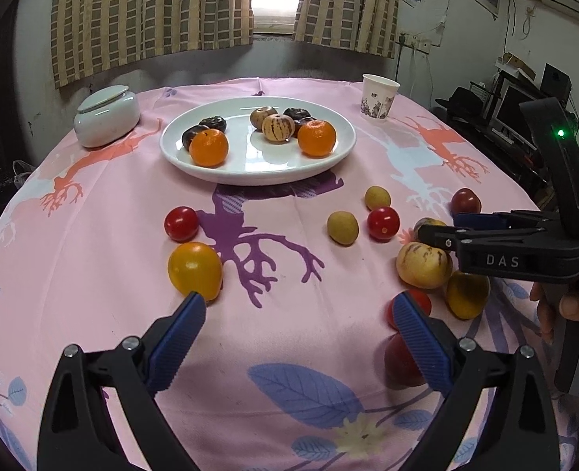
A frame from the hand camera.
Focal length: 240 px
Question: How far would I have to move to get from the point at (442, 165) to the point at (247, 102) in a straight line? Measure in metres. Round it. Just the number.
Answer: 0.34

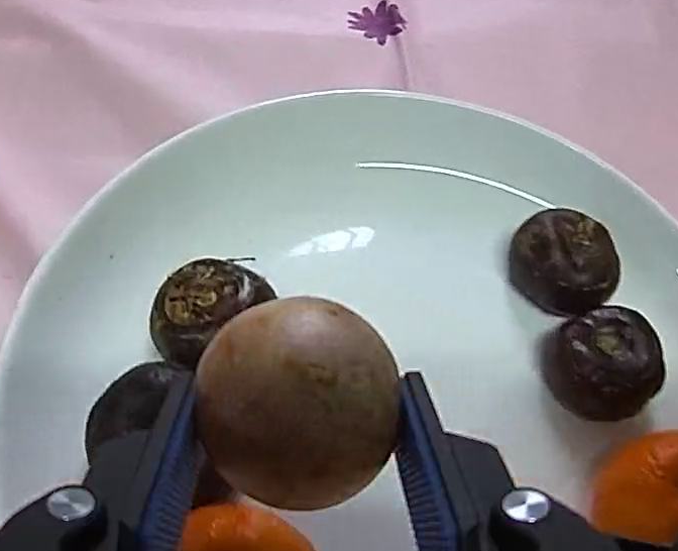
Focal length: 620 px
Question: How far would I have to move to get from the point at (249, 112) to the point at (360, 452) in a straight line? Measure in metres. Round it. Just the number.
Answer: 0.15

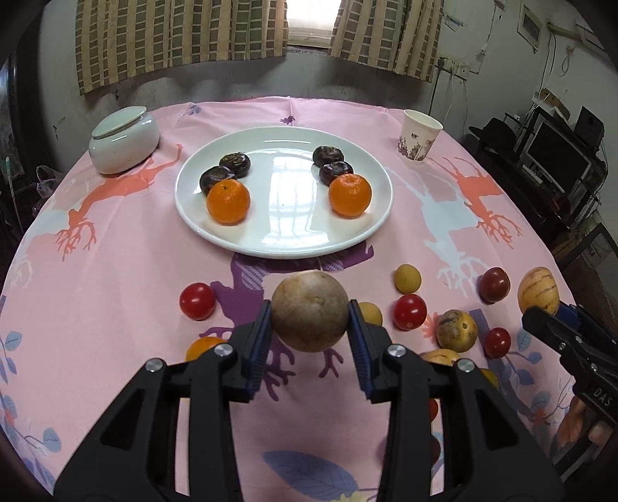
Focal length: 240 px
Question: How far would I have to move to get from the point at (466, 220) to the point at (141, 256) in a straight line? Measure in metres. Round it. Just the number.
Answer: 0.41

